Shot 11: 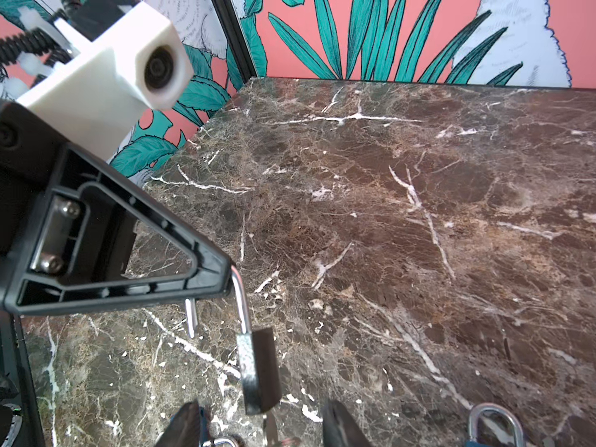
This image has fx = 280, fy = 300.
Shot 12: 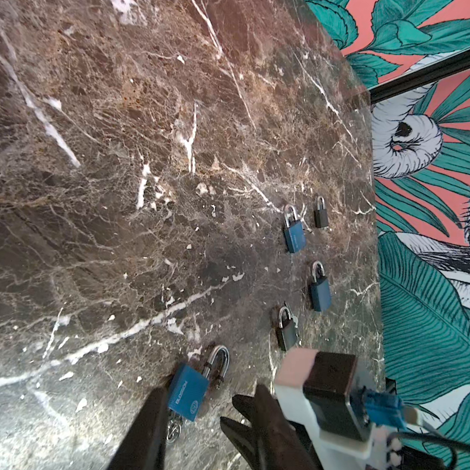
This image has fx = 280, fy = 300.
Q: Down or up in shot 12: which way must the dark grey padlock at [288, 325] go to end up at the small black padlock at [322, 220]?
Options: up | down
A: up
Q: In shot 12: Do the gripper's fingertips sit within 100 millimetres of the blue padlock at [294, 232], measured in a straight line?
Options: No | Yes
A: No
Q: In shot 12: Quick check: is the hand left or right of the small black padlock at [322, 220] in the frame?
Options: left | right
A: left
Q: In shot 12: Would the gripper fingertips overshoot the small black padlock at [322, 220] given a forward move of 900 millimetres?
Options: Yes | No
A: Yes
